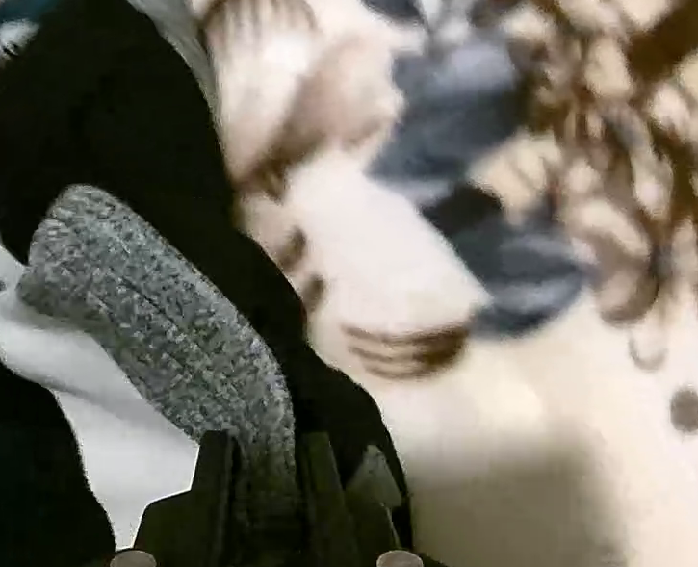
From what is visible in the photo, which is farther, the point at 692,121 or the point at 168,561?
the point at 692,121

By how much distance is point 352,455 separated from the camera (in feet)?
0.45

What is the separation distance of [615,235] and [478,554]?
0.09 m

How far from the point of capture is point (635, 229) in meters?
0.14

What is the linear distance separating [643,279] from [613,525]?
0.06 m

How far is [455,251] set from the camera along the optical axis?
0.506 ft

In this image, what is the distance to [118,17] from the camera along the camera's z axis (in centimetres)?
15.0

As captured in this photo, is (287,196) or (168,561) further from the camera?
(287,196)

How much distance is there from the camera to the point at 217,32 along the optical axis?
178 millimetres

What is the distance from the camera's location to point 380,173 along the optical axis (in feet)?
0.53

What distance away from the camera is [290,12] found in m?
0.17

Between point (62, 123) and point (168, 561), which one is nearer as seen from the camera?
point (168, 561)

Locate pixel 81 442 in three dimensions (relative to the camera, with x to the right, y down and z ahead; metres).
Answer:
(-0.072, 0.044, 0.146)

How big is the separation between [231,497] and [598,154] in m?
0.12

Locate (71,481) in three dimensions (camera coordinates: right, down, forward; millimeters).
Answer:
(-76, 56, 145)

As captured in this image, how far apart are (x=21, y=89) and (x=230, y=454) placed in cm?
13.1

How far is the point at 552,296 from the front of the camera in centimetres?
14.7
